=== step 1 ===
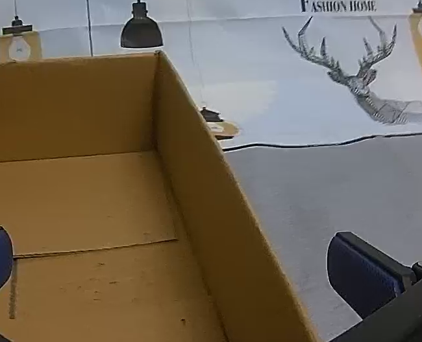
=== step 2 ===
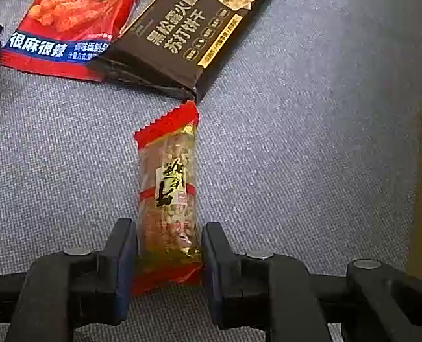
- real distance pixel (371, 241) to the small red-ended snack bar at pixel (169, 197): 8.0 centimeters
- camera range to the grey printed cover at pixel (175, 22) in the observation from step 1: 62.8 centimeters
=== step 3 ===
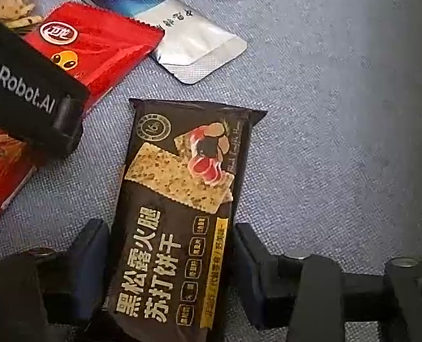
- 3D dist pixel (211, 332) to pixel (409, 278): 6.1 centimeters
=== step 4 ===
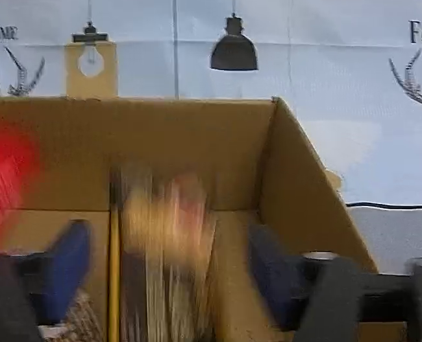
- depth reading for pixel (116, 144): 34.5 centimeters
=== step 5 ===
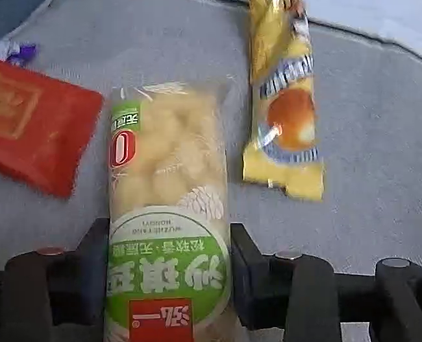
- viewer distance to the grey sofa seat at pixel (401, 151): 20.6 centimeters
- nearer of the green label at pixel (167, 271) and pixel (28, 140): The green label at pixel (167, 271)
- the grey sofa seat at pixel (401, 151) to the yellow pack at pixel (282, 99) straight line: 6.0 centimeters
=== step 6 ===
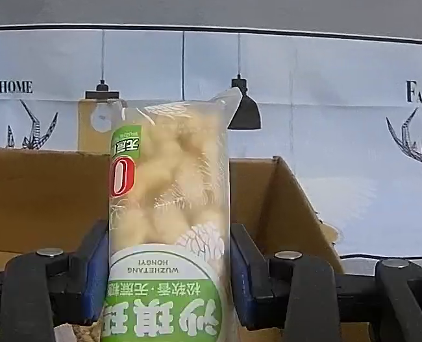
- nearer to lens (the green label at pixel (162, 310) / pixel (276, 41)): The green label at pixel (162, 310)
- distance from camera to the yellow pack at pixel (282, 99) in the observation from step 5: 19.7 centimeters
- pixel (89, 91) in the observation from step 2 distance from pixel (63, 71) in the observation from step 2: 1.9 centimeters
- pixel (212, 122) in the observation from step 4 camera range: 34.4 centimeters
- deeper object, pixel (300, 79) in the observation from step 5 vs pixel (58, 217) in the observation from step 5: Pixel (300, 79) in the observation from step 5
